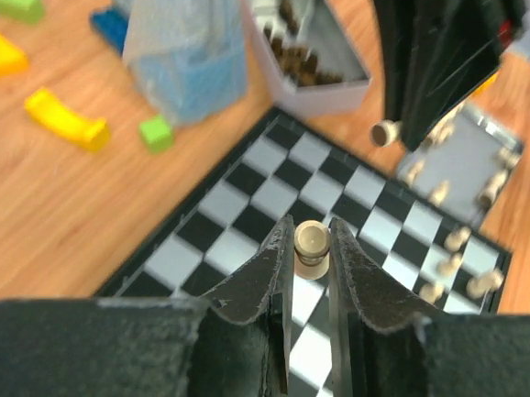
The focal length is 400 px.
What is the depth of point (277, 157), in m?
0.424
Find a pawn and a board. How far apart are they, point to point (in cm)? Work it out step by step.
Pawn: at (483, 284), depth ≈ 38.1 cm
Board: at (286, 172), depth ≈ 41.7 cm
Offset in the image plane ≈ 22.1 cm
Depth offset = 41.7 - 38.1 = 3.6 cm
Total distance = √(offset in the image plane² + depth offset²) = √(22.1² + 3.6²) = 22.4 cm
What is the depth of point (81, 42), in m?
0.464
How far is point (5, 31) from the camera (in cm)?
44.6
